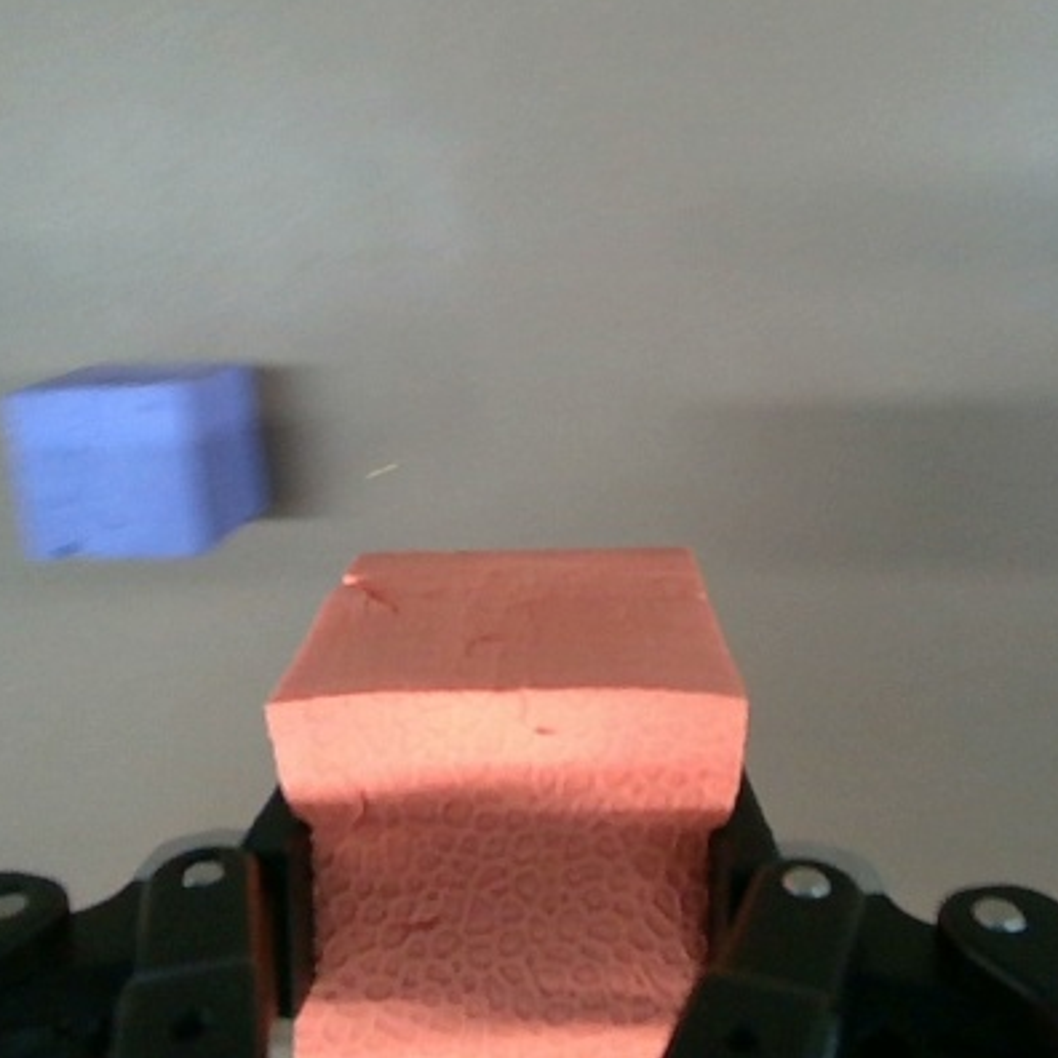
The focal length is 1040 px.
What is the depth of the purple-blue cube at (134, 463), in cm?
35.8
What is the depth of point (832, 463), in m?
0.390
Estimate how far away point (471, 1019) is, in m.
0.139
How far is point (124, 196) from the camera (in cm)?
38.0
